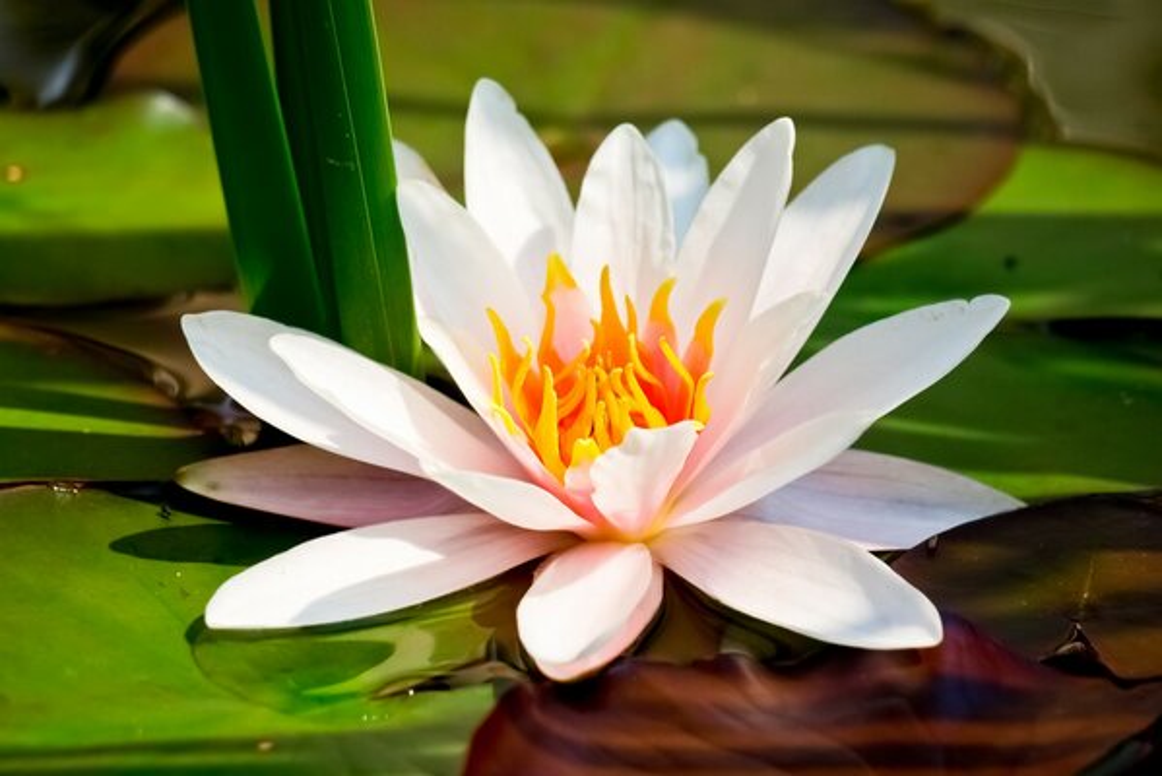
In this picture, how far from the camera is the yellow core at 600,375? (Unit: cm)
Roughly 34.7 cm.
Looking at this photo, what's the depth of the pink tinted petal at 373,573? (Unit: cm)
Approximately 33.0 cm.
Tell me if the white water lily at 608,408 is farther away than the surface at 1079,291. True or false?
False.
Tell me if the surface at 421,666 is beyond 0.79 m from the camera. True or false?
False.
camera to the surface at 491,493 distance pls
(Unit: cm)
32.5 cm from the camera.
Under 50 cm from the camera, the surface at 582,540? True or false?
True.
